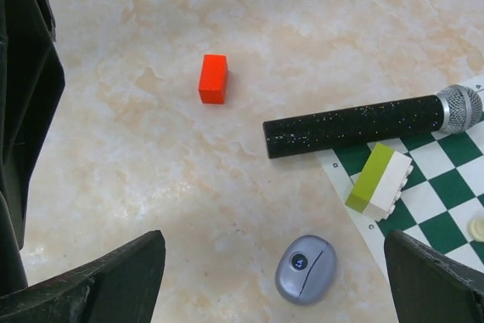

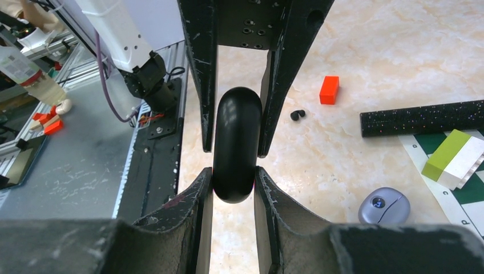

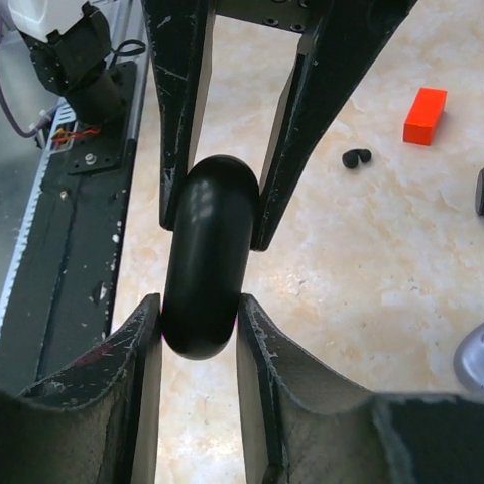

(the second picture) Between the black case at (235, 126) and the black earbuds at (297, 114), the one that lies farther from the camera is the black earbuds.
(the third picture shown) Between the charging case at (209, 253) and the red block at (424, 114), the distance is 14.2 in.
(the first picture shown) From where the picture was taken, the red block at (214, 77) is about 15.8 in away.
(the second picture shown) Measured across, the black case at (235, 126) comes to 0.9 in.
